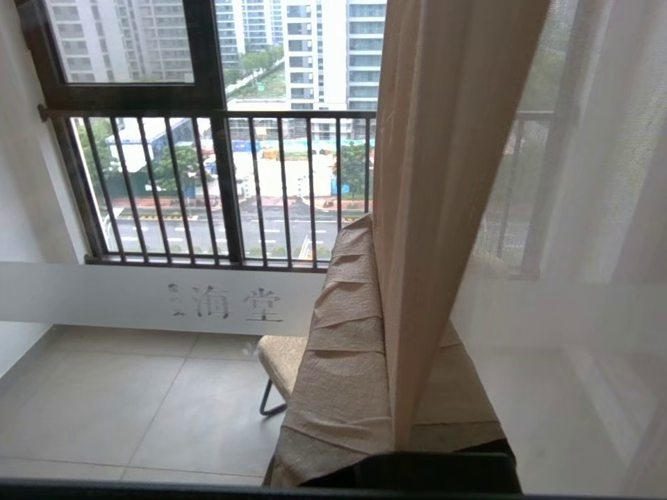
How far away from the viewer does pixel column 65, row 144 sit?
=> 195 cm
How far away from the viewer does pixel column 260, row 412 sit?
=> 163 cm
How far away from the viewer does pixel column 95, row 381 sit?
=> 182 cm
